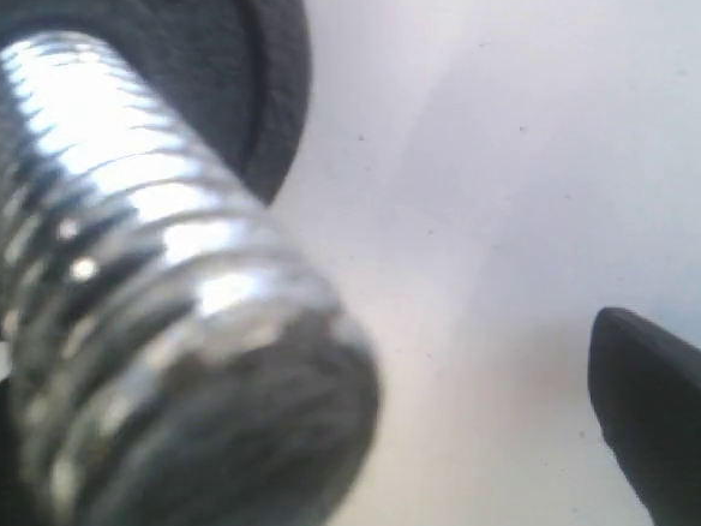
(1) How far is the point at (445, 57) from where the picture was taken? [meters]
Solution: ~0.166 meters.
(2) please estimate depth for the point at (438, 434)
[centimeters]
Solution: ~16.5 centimeters.
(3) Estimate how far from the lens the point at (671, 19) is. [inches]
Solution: ~5.3 inches.
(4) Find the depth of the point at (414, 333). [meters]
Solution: ~0.170 meters.
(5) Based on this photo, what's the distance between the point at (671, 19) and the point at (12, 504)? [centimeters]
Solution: ~15.3 centimeters.
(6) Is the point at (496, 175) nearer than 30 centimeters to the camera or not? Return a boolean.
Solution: True
